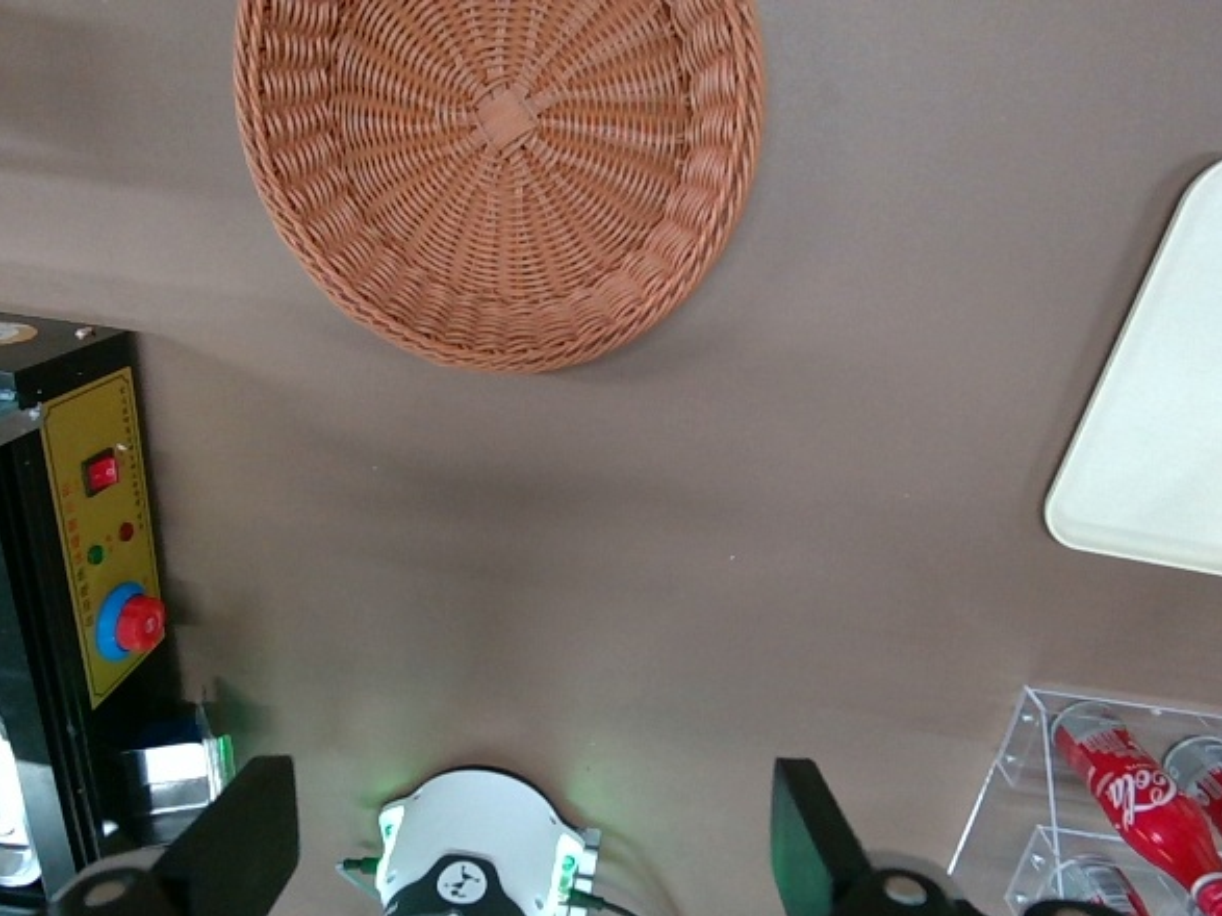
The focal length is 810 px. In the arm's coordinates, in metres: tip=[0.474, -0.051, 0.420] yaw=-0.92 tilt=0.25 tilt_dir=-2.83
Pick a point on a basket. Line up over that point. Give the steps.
Basket: pixel (498, 169)
Going straight down, the gripper lands at: (631, 345)
Gap right in the image: about -0.082 m
Gap up in the image: about 0.112 m
Image right, in the arm's axes = (cos(yaw), sin(yaw)) = (cos(-0.92), sin(-0.92)) = (0.606, -0.796)
Image up, in the arm's axes = (-sin(yaw), cos(yaw)) = (0.796, 0.606)
Move = gap right * image right + gap up * image up = -0.082 * (0.606, -0.796) + 0.112 * (0.796, 0.606) = (0.039, 0.133) m
Target = tip + move = (0.474, -0.051) + (0.039, 0.133) = (0.513, 0.082) m
Length of the move = sqrt(0.039^2 + 0.133^2) = 0.139 m
Lined up already (within 0.02 m)? 0.139 >= 0.02, so no
